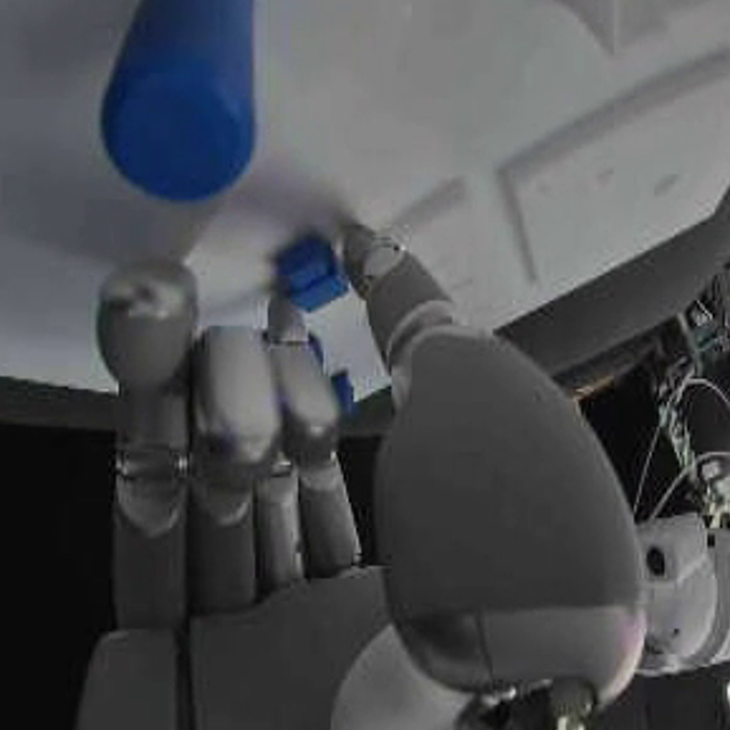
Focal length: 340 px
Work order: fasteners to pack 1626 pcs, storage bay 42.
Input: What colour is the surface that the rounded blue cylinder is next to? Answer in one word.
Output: White
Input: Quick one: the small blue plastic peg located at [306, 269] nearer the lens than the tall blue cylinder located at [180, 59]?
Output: no
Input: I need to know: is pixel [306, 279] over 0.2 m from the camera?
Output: no
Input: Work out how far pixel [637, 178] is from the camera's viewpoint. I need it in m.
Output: ~0.123 m
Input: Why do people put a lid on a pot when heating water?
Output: A lid keeps heat in, so the water boils sooner.
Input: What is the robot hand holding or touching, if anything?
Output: Its thumb and a fingertip are at a small blue block-like piece.
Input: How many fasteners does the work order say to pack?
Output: The work order says to pack 1626 pcs.
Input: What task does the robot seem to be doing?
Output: picking up a small blue piece
